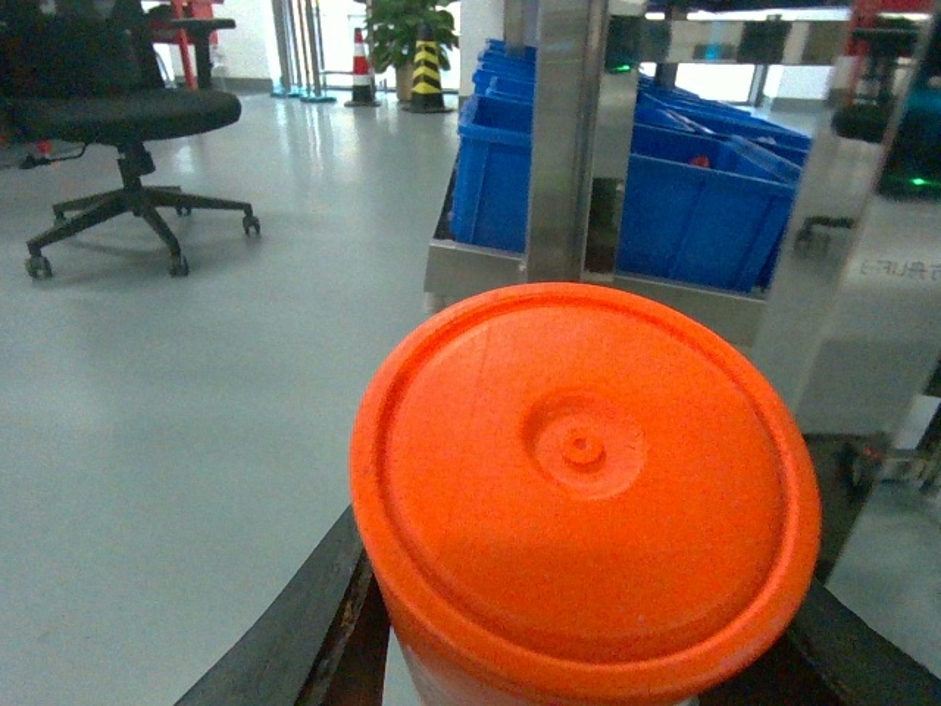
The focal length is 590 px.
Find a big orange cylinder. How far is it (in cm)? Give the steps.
Location: (585, 503)
Opposite edges: (353, 494), (816, 494)
Apparent span = 816 - 353 = 463 px
Real span ≈ 5.1 cm
Distance from the camera = focal length · real span / apparent span = 590 · 5.1 / 463 = 6.5 cm
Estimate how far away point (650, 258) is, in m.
0.84
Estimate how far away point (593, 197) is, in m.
0.65
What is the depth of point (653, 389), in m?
0.07
